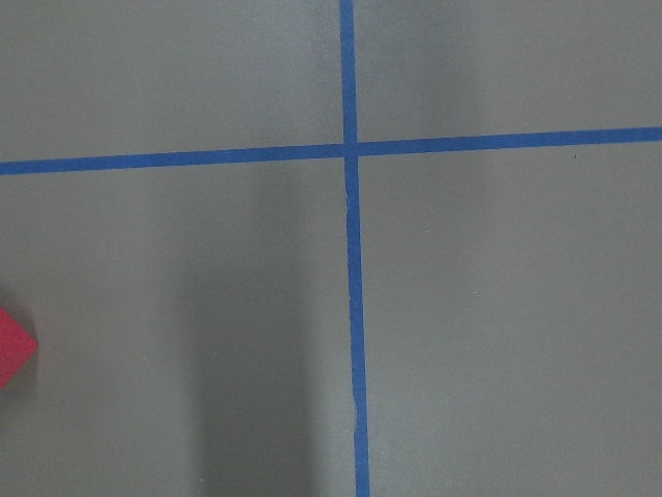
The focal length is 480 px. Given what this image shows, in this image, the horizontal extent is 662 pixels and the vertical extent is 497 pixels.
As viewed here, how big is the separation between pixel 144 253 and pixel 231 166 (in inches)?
3.69

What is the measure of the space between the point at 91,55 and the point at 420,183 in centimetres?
27.2

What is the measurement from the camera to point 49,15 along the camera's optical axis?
14.61 inches

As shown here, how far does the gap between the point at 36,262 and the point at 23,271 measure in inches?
0.52

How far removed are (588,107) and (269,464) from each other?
0.351m

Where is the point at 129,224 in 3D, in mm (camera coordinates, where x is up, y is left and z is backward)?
(17, 154, -365)

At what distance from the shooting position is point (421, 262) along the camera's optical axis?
351 mm

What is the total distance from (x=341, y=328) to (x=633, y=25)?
1.003ft

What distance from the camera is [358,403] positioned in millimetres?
352

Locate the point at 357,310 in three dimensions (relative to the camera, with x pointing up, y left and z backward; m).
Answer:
(-0.047, -0.019, -0.353)

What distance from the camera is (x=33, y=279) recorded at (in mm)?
369

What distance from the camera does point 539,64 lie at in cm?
34.7

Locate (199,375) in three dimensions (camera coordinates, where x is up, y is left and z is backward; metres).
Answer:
(-0.097, 0.100, -0.360)

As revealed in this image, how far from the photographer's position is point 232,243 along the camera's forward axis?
359 mm

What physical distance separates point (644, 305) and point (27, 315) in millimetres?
461

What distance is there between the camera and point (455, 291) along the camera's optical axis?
349mm

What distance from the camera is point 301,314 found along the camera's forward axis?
1.166 ft

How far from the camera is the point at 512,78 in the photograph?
1.142ft
